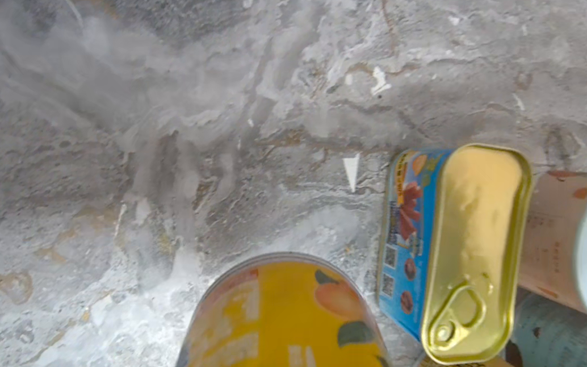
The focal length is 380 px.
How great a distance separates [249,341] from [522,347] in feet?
0.781

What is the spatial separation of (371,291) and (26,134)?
7.40 inches

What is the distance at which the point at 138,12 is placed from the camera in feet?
0.574

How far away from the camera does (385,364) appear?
8.1 cm

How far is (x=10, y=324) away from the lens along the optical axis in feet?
0.563

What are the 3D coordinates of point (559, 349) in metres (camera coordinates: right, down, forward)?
(0.159, 0.093, 0.223)

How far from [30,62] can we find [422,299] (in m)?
0.201

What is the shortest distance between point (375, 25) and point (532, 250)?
145mm

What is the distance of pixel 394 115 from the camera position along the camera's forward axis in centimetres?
21.8

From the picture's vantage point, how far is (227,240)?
19.6 centimetres

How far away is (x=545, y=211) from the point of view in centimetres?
20.5

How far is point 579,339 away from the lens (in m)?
0.218

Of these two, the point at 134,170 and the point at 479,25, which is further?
the point at 479,25

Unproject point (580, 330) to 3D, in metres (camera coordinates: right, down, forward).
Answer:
(0.170, 0.081, 0.220)

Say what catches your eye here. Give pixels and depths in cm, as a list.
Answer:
- orange-labelled can [281, 328]: 8.5 cm

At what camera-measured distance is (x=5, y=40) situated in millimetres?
162

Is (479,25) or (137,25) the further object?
(479,25)

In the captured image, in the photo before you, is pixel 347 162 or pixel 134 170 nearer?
pixel 134 170
